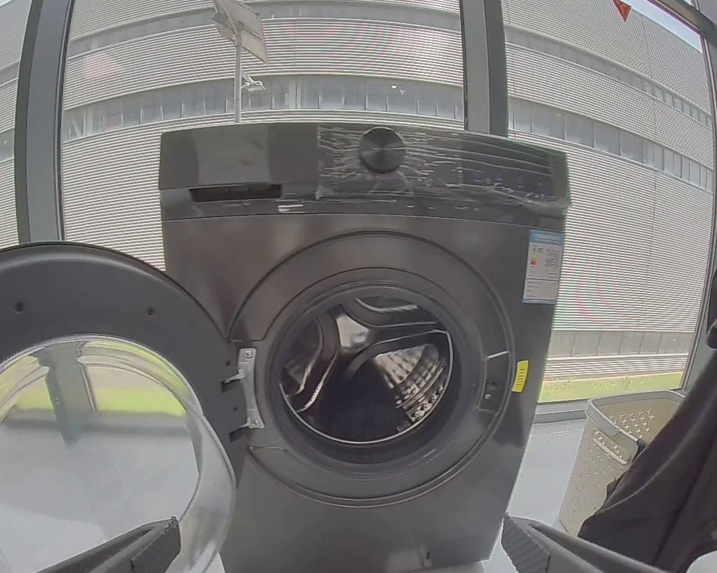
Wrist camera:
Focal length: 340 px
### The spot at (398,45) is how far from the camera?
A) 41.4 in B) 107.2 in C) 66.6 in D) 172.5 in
A) 41.4 in

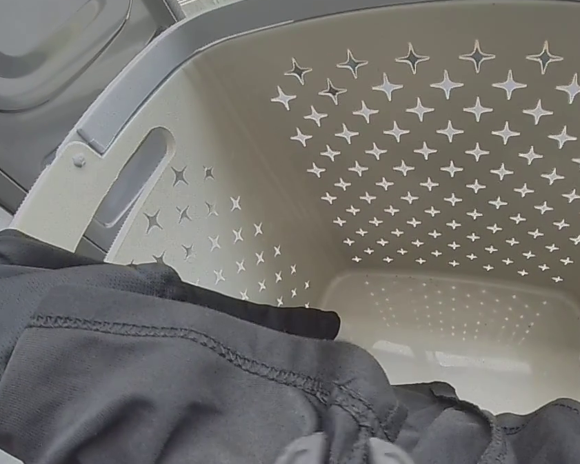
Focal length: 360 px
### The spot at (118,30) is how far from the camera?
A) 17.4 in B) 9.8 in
A) 17.4 in

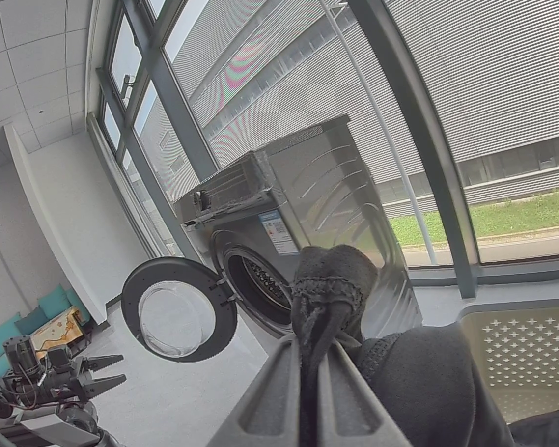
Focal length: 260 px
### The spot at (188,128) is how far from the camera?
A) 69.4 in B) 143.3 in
A) 69.4 in

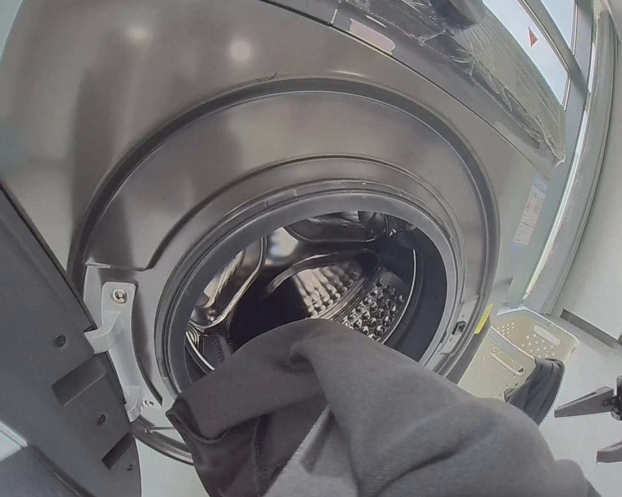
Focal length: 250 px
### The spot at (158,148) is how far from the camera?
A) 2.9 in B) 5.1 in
B) 5.1 in

